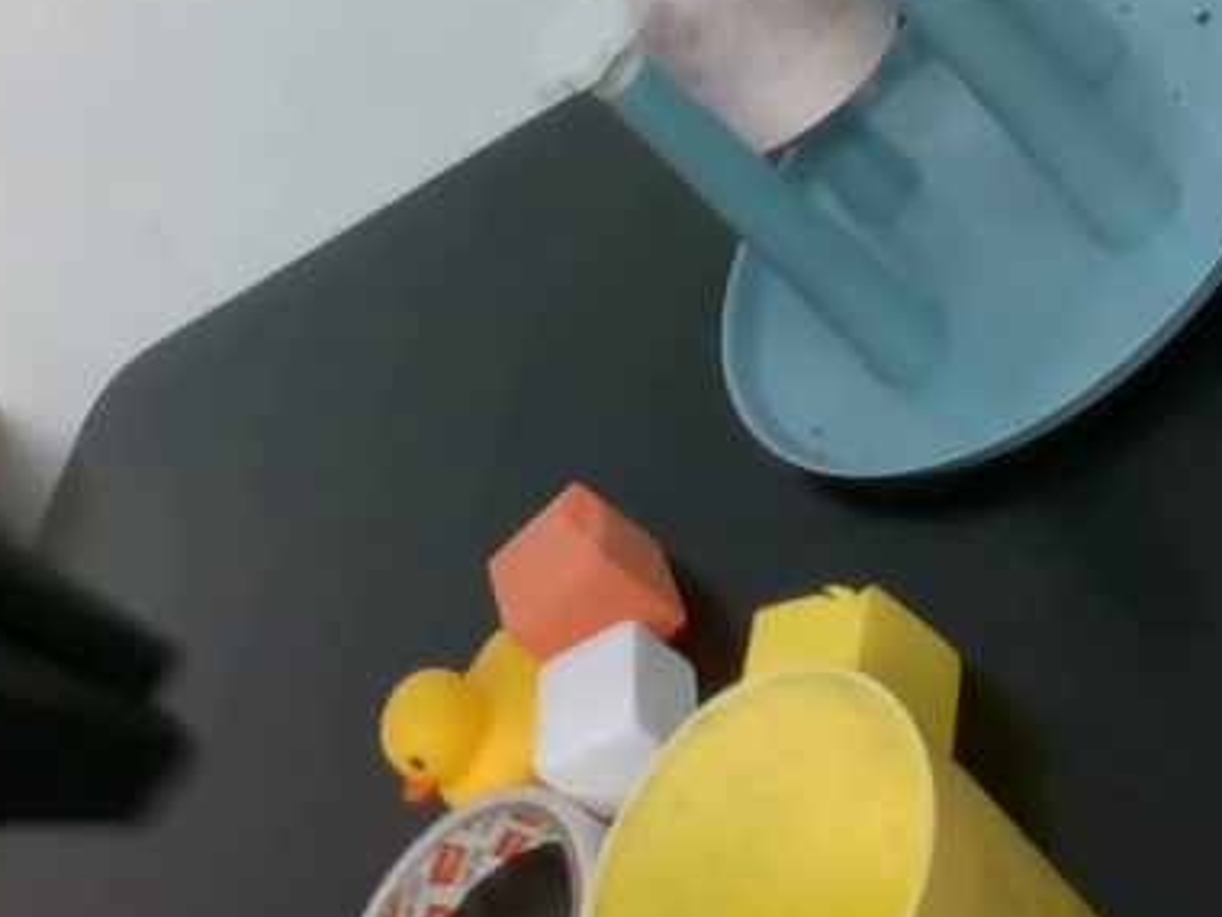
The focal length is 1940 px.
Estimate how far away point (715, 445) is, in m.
0.513
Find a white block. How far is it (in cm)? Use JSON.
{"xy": [622, 690], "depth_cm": 43.6}
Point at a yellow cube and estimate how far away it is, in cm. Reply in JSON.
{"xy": [857, 629], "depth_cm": 39.3}
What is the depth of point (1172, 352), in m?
0.420
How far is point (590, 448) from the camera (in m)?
0.551
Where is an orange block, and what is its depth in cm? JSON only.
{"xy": [580, 571], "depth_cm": 46.4}
